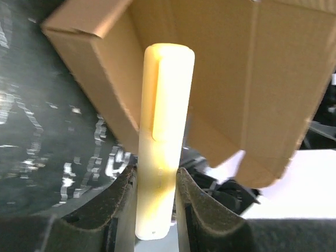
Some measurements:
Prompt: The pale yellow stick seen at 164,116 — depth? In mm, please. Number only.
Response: 124

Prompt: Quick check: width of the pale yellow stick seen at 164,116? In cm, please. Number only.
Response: 2.3

